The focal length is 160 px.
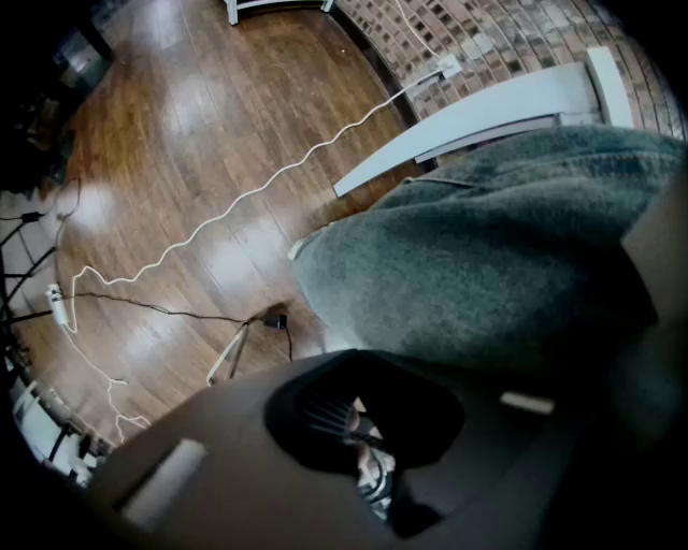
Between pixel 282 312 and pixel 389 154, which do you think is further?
pixel 282 312

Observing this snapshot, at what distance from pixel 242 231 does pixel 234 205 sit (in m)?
0.118

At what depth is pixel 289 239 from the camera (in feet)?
2.367

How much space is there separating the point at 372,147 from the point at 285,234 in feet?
2.124

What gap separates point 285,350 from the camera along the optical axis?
2.815ft

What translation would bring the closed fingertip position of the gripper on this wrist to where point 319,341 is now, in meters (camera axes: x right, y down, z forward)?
(-0.162, 0.349, 0.819)

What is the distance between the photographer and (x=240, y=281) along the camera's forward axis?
26.87 inches

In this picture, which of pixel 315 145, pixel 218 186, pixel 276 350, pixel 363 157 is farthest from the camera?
pixel 276 350

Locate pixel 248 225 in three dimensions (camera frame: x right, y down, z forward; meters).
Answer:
(-0.425, -0.218, 0.637)

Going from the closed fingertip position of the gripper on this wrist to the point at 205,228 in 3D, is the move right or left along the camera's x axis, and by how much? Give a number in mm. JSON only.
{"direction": "left", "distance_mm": 616}

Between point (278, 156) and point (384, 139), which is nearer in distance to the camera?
point (278, 156)

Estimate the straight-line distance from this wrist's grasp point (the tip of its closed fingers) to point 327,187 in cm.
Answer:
77.2

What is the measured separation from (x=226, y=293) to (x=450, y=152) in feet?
4.571

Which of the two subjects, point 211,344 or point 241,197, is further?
point 211,344

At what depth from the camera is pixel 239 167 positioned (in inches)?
21.57

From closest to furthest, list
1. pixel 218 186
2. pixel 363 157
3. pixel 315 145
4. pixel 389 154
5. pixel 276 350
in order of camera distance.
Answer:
1. pixel 389 154
2. pixel 218 186
3. pixel 315 145
4. pixel 363 157
5. pixel 276 350

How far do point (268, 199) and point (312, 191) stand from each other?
0.665 ft

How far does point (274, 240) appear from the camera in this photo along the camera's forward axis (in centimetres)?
69.7

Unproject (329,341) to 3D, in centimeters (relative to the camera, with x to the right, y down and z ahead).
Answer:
(-9.9, 41.3, 95.7)

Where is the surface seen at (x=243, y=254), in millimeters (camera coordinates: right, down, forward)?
(-460, -93, 660)

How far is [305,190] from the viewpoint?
68.5 cm

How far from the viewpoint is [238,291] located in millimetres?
687

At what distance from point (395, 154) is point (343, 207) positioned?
1.510 feet

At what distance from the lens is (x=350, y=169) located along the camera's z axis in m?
0.726

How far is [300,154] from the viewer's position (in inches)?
24.61

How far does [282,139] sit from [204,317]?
924 millimetres

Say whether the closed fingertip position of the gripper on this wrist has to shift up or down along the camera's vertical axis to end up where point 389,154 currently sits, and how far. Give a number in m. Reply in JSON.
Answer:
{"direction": "up", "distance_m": 0.358}
